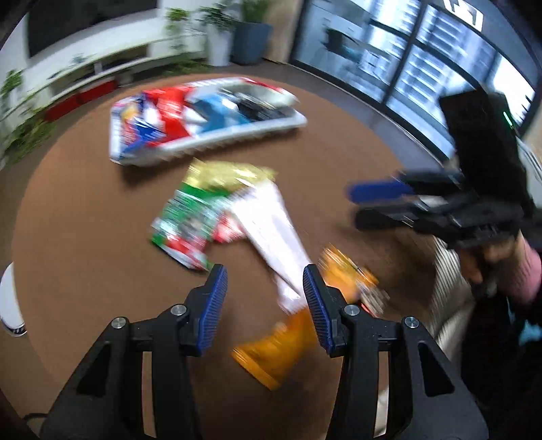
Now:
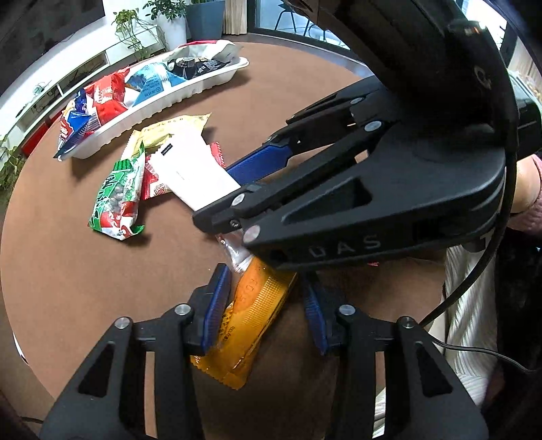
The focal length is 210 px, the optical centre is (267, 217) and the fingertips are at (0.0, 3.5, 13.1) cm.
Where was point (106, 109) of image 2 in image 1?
[170, 126]
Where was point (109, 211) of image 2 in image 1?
[179, 236]
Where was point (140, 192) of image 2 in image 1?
[216, 231]
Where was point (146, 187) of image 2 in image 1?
[222, 227]
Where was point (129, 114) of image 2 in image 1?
[196, 141]
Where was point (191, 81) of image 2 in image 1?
[255, 126]
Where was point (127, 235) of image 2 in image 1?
[198, 267]
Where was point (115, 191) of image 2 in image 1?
[186, 220]
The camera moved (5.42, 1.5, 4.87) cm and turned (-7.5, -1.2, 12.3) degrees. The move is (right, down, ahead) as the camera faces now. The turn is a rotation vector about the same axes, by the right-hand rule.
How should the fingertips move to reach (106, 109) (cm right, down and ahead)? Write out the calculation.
In image 1: (170, 126)
Lens distortion: too large to triangulate
Estimated depth: about 17.6 cm
Right of the camera: about -20.3 cm
Down from the camera: about -13.6 cm
Offset = (right, down, depth) - fingertips = (-20.3, -13.6, 17.6) - (0.0, 3.5, 13.1) = (-20.3, -17.1, 4.5) cm
Between the fingers? no
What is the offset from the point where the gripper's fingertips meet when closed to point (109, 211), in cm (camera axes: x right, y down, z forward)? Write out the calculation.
In image 1: (179, 236)
Lens distortion: too large to triangulate
Estimated depth: about 13.4 cm
Right of the camera: about -12.9 cm
Down from the camera: about -0.5 cm
Offset = (right, down, depth) - fingertips = (-12.9, -0.5, 13.4) - (0.0, 3.5, 13.1) = (-12.9, -4.0, 0.3) cm
Between the fingers? no
